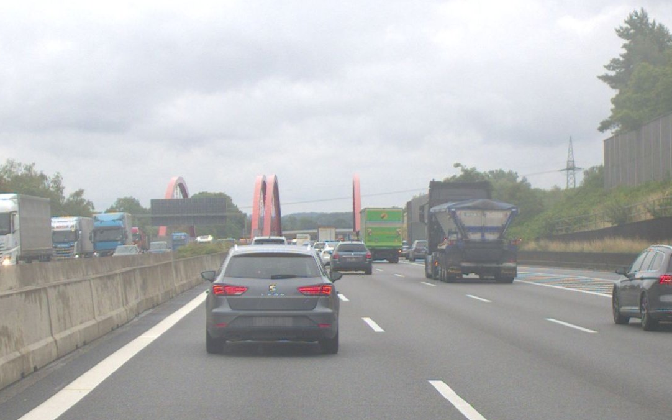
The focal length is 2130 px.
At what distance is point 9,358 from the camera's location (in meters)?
20.6

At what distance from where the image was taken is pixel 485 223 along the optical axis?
73454 mm

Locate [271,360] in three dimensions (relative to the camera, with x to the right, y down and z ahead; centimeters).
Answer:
(-79, 182, 2590)

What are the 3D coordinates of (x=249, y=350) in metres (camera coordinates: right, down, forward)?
(-1.14, 1.85, 28.14)

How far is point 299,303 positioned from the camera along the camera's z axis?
83.0 feet

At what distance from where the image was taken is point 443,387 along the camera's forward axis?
21895 mm

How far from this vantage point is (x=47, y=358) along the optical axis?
23.2m

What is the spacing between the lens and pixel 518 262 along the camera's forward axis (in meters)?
73.7

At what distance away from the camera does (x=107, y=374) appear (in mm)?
23329

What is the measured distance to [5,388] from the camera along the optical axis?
1988 centimetres

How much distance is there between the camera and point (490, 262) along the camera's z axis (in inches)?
2897

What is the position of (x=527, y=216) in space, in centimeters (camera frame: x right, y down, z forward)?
(659, 23, 7348)
